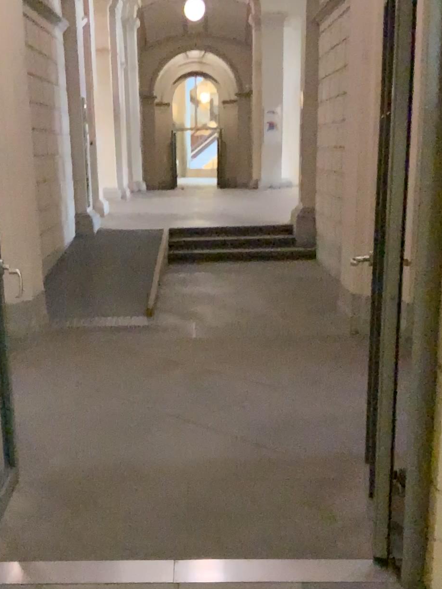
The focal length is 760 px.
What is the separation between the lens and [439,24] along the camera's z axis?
237 centimetres

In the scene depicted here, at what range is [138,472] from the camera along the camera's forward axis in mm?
3700

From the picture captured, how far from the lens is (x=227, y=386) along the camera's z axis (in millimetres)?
4895

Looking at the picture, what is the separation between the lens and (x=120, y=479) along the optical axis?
143 inches

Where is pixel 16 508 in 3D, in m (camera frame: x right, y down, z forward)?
(-0.91, 0.95, 3.32)

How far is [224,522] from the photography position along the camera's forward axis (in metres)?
3.18

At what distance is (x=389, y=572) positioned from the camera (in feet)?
9.09

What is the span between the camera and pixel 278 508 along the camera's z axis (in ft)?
10.8

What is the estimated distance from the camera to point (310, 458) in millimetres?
3839

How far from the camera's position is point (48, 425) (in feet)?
14.1
